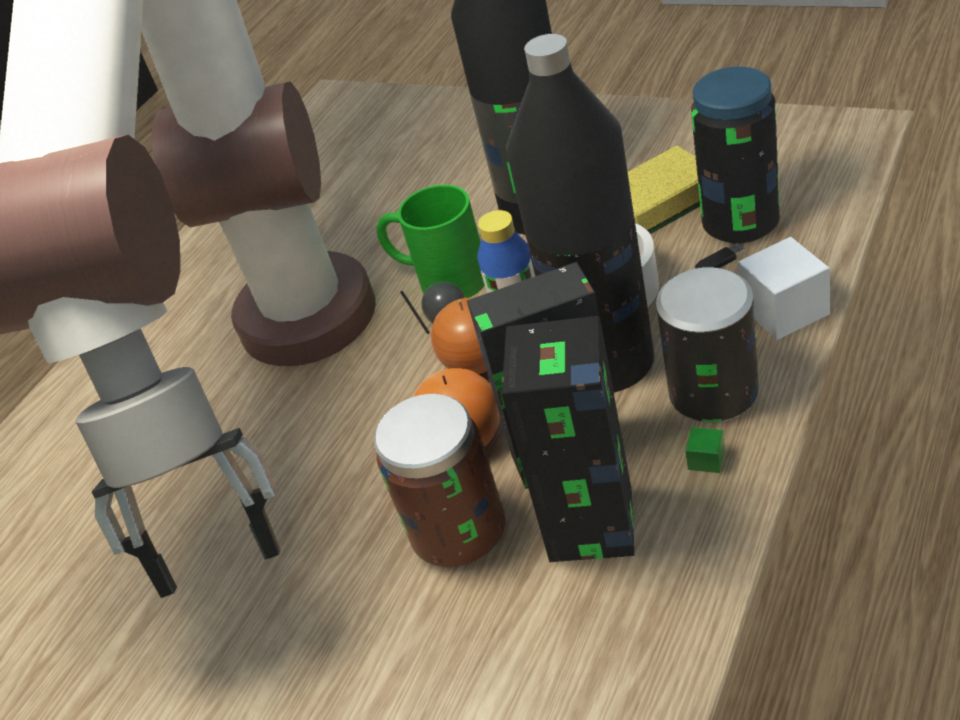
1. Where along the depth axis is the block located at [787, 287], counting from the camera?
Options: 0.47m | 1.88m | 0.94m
0.94m
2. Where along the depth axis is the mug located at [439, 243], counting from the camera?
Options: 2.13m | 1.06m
1.06m
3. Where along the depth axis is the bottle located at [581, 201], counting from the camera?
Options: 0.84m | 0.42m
0.84m
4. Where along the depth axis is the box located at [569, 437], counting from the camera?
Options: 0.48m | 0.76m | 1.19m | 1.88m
0.76m
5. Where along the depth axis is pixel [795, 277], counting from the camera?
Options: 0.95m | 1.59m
0.95m
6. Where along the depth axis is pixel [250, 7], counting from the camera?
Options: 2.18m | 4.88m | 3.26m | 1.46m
3.26m
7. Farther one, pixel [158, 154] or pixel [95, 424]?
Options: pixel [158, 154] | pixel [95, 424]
pixel [158, 154]
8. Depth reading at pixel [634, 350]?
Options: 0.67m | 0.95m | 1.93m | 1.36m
0.95m
